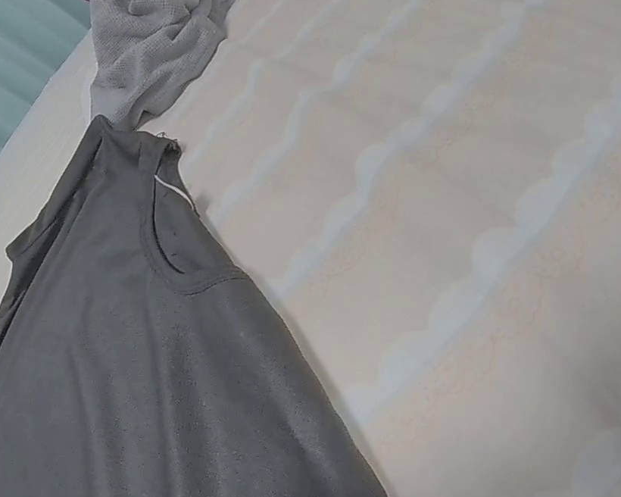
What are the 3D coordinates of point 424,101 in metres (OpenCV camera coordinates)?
(0.063, -0.080, 0.222)

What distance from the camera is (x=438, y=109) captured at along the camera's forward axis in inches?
8.42

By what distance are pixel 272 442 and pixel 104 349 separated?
0.526 ft

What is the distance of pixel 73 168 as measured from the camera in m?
0.369

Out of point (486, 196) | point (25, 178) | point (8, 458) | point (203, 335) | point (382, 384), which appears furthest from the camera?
point (25, 178)

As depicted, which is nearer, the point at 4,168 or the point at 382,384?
the point at 382,384

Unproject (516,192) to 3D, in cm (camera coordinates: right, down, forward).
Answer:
(8.7, -2.6, 17.2)

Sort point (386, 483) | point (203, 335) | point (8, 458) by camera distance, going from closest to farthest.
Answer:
point (386, 483)
point (203, 335)
point (8, 458)

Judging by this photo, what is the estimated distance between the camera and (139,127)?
392mm

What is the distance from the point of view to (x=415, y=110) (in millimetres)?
221

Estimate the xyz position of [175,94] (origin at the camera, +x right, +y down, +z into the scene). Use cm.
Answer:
(-12.3, -15.8, 37.6)

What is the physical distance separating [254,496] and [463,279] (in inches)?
4.82

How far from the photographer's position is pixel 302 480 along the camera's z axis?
0.441 ft

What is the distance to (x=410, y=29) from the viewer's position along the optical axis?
25.7 centimetres

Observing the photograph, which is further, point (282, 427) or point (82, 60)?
point (82, 60)

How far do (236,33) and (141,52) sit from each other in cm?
10.0

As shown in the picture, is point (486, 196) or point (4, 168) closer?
point (486, 196)

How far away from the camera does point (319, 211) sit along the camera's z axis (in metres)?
0.220

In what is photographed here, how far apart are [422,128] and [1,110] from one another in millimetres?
1668

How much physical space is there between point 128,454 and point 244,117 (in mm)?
248

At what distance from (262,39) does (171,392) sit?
311 mm

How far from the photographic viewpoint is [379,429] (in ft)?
0.484

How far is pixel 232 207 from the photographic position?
10.03 inches
